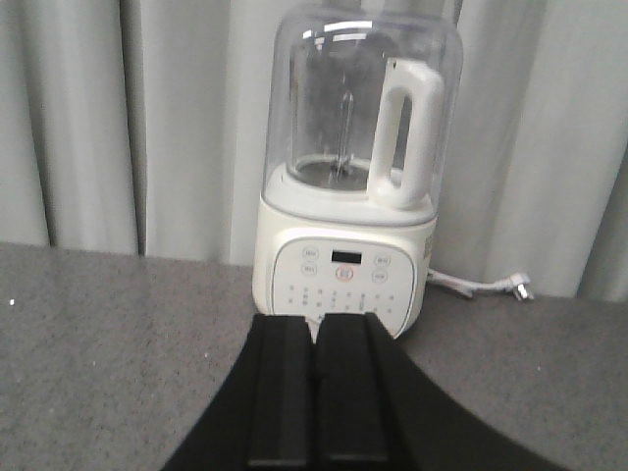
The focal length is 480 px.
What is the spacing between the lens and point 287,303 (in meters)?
0.53

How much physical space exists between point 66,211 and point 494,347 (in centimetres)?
62.1

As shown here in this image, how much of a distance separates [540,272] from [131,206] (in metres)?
0.60

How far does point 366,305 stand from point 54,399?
31.7cm

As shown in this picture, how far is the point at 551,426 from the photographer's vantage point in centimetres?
49.4

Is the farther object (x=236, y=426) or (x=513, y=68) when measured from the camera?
(x=513, y=68)

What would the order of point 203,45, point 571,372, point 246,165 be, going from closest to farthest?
point 571,372, point 203,45, point 246,165

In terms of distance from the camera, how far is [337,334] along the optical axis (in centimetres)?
10.5

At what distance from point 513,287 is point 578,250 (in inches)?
4.07

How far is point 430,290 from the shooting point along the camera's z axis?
70.5cm

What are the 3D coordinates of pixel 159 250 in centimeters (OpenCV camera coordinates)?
(-23.2, 4.4, 72.5)

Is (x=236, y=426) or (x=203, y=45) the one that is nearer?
(x=236, y=426)

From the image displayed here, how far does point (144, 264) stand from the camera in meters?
0.71

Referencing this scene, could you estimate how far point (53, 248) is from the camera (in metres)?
0.73

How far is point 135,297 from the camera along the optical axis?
0.63 meters

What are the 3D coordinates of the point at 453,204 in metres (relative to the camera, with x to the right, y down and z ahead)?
(0.191, -0.022, 0.684)

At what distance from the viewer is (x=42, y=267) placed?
0.68 m

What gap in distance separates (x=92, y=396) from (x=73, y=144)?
36.5 cm

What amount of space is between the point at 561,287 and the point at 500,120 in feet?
0.88

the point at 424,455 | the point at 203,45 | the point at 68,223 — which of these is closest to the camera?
the point at 424,455

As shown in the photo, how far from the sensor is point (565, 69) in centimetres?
62.3

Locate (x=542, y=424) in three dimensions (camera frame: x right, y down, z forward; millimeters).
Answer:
(225, 204, 496)

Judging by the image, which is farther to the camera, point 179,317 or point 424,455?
point 179,317
